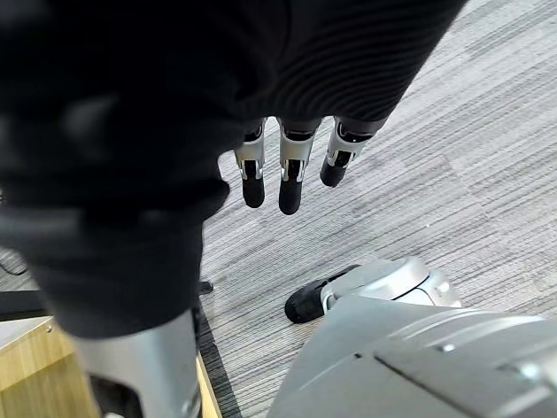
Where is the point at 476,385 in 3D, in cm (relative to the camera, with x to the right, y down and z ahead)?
(5.7, 5.1, 7.5)

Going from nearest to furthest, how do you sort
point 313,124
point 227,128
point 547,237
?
1. point 227,128
2. point 313,124
3. point 547,237

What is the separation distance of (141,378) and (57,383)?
1.274ft

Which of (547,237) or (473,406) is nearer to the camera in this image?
(473,406)

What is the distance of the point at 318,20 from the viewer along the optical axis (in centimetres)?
5.0

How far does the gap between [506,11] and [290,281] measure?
673 mm

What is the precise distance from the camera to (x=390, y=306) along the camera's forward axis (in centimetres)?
17.0

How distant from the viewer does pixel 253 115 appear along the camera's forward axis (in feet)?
0.211

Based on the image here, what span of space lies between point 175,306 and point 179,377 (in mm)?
20

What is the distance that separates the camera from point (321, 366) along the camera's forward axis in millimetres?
133

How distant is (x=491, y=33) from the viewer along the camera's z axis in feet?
1.721

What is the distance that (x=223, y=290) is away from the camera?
573mm

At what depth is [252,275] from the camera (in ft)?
1.842

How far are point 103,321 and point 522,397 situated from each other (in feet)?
0.328

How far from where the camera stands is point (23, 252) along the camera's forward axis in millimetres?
43

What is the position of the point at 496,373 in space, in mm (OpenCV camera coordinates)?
(64, 48, 77)

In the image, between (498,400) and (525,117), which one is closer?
(498,400)

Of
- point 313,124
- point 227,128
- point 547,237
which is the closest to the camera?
point 227,128

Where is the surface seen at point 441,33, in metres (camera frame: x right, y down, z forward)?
(0.037, -0.040, 0.063)

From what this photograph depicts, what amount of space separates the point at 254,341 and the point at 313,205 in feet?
0.998

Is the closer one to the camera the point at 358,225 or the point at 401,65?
the point at 401,65

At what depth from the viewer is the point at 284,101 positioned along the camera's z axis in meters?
0.069

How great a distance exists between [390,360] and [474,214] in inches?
18.86
